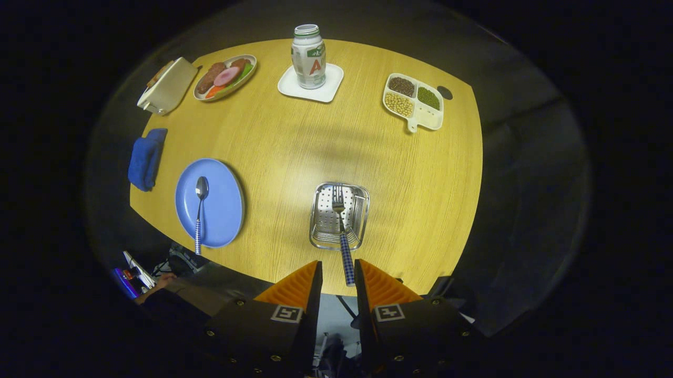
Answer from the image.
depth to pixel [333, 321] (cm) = 111
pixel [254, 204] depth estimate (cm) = 32
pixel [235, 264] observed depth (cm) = 32
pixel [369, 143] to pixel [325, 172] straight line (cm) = 11
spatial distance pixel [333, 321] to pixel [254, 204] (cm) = 147
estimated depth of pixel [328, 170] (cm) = 33
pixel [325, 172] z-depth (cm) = 33
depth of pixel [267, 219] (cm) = 32
